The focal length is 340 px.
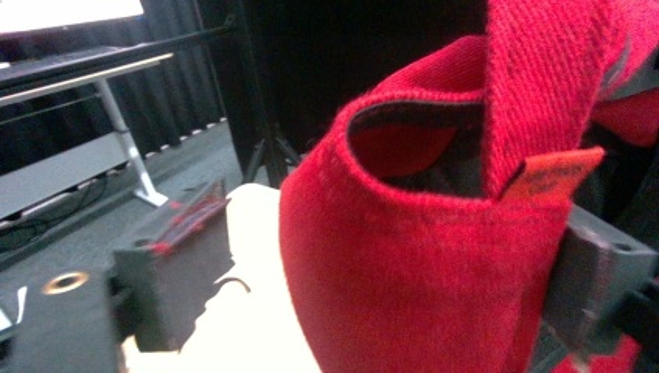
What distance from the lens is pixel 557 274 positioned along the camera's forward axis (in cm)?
6.7

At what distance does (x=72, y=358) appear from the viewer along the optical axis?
5.0cm

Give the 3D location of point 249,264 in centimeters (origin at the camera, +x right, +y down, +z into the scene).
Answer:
(-11.3, 11.0, 47.7)

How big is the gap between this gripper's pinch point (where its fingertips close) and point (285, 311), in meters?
0.33

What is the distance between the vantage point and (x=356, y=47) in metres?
1.23

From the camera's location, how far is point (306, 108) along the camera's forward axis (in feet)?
4.99

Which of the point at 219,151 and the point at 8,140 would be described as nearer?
the point at 8,140

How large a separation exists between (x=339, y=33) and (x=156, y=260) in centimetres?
130.8

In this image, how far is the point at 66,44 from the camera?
1689 mm

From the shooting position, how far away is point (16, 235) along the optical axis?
1.62 metres

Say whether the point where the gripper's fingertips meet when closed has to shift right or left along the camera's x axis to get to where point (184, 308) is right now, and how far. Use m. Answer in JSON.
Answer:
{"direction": "left", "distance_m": 0.043}

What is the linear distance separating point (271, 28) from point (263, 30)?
4.5cm

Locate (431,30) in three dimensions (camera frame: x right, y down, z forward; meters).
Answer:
(0.318, -0.492, 1.053)

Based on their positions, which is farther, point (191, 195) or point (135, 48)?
point (135, 48)

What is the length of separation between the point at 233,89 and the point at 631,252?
155.8cm

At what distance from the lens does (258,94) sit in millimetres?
1471

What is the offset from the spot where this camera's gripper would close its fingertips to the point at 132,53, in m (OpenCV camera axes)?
(-0.631, -0.429, 0.944)

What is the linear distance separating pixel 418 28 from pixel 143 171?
144.3 centimetres

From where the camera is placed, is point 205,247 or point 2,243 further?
point 2,243

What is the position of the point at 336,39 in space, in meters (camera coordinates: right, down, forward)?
(0.025, -0.551, 1.258)

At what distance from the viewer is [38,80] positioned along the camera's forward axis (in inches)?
34.33

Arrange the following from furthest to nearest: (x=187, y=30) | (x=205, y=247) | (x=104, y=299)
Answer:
(x=187, y=30) → (x=205, y=247) → (x=104, y=299)

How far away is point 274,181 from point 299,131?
11.34 inches

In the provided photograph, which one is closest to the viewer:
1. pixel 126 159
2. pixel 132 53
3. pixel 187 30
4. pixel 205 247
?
pixel 205 247

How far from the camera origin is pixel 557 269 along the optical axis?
68mm

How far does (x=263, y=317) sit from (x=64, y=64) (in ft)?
3.16

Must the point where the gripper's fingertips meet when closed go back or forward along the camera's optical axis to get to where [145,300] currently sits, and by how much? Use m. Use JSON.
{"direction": "back", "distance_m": 0.043}
